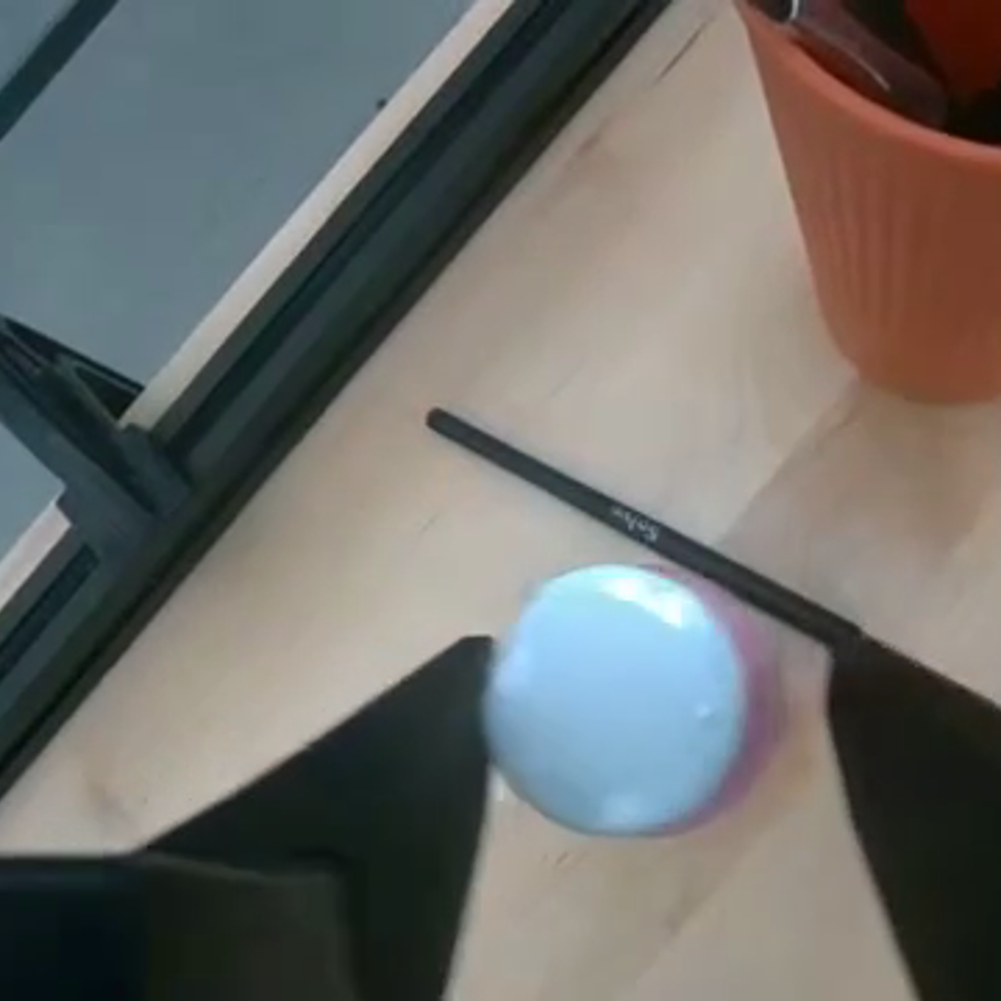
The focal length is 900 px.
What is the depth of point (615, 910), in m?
0.18
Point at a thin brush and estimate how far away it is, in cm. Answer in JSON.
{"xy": [635, 524], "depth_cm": 19.2}
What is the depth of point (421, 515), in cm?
20.7
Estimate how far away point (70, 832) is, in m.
0.21
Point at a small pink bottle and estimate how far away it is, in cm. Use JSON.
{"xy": [621, 693], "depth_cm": 8.6}
